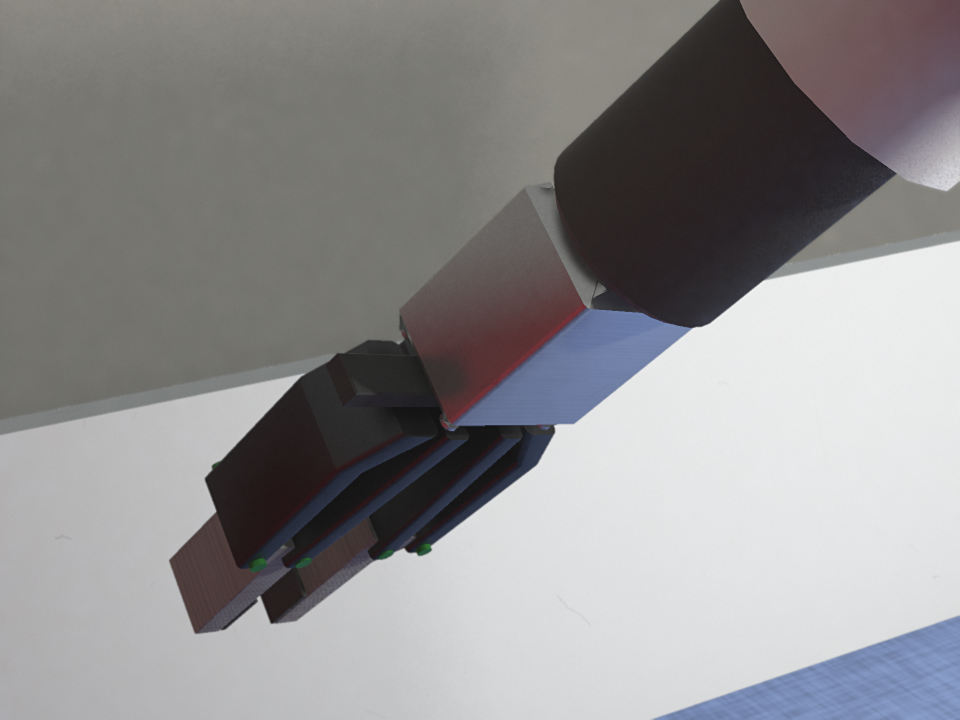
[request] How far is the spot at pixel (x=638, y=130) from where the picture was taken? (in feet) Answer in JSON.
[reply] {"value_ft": 1.1}
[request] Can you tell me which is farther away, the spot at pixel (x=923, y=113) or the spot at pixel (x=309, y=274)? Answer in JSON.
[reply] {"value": "spot at pixel (x=309, y=274)"}
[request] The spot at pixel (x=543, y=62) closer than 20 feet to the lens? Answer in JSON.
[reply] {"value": true}
